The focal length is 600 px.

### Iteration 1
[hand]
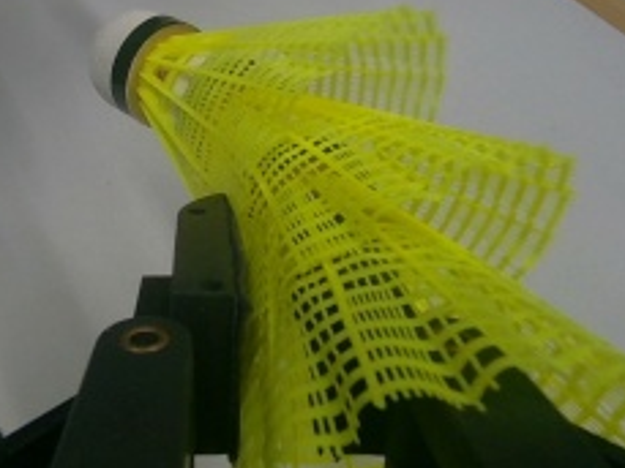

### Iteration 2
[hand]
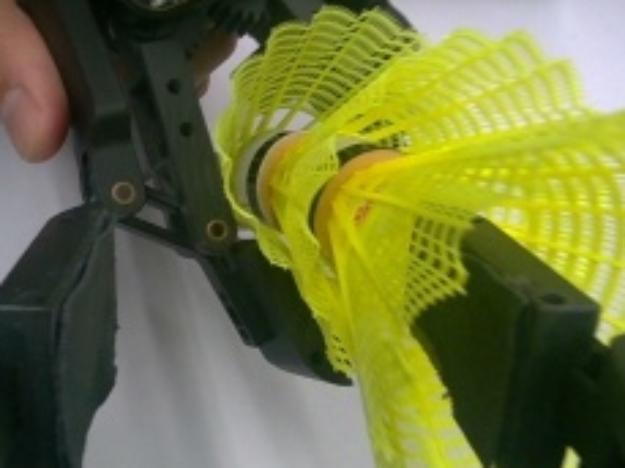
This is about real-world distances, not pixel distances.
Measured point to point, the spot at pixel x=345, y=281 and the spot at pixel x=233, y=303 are 0.039 meters apart.
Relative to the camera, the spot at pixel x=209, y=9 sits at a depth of 0.141 meters.
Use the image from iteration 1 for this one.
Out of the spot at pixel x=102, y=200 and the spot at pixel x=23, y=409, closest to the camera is the spot at pixel x=23, y=409.
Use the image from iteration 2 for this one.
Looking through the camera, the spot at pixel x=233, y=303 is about 0.129 meters away.
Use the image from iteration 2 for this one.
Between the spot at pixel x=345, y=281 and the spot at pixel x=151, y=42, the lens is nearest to the spot at pixel x=345, y=281.
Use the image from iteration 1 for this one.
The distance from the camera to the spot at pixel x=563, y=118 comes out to 0.330 meters.
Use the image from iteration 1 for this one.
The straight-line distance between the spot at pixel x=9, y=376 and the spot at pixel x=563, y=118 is 0.292 meters.
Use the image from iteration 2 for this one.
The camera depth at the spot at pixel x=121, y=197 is 0.125 meters.
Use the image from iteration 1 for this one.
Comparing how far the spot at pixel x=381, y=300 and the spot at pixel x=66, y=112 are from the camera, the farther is the spot at pixel x=66, y=112.
